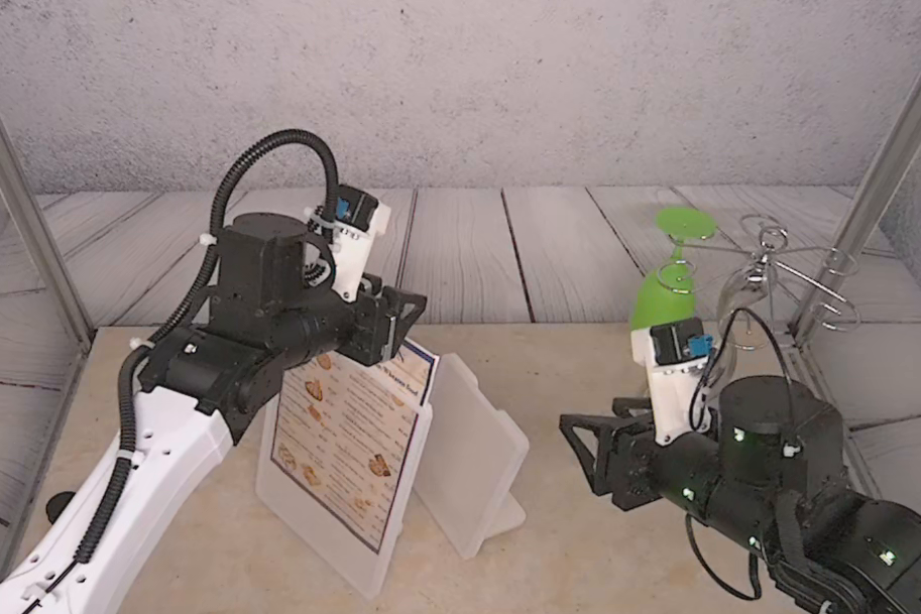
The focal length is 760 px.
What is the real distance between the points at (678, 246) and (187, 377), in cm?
69.9
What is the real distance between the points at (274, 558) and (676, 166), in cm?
76.1
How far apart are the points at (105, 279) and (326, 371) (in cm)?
54.1
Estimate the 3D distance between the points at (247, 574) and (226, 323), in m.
0.485
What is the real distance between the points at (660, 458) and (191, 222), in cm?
79.8
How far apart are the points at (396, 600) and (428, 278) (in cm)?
50.5
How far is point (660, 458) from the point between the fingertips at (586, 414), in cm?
10.9
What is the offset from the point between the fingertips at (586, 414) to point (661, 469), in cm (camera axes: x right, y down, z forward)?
3.2, 3.7, -10.0
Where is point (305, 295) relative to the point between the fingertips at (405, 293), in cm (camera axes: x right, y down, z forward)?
-8.5, 1.5, -10.8
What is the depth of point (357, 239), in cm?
65.3
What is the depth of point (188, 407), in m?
0.515
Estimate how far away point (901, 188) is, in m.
1.034
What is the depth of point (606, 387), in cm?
116.7
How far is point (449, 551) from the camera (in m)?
0.981
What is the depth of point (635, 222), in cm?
112.4
